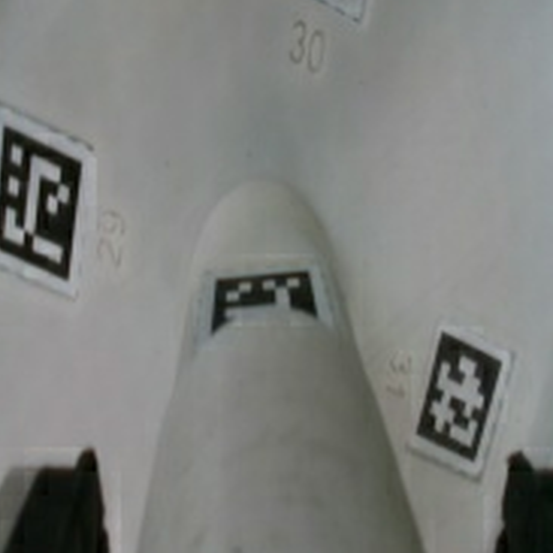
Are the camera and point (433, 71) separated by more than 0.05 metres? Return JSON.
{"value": true}

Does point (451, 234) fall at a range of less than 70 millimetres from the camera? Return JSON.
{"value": false}

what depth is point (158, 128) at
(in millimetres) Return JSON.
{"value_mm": 126}

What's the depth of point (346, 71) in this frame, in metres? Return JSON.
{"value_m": 0.125}

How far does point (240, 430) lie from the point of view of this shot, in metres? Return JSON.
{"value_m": 0.061}

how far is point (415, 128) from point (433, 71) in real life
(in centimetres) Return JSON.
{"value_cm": 0.9}

